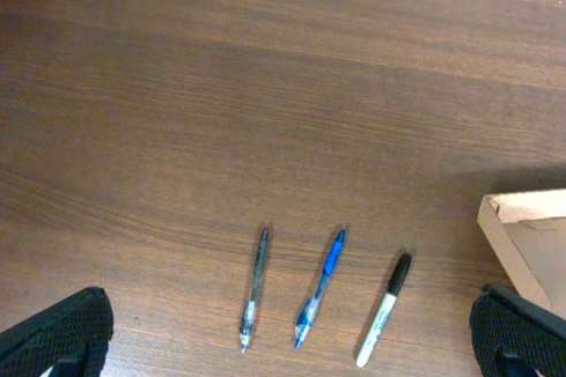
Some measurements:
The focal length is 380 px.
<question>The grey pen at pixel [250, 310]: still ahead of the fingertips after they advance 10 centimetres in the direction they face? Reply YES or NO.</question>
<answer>YES</answer>
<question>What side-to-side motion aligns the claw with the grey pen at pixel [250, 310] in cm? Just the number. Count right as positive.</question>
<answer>-5.3</answer>
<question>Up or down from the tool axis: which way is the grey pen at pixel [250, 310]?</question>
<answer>down</answer>
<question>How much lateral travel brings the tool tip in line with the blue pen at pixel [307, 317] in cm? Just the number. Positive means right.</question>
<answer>+1.2</answer>
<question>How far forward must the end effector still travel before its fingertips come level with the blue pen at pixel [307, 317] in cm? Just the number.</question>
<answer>24.3</answer>
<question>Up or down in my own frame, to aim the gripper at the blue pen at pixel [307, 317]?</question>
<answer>down</answer>
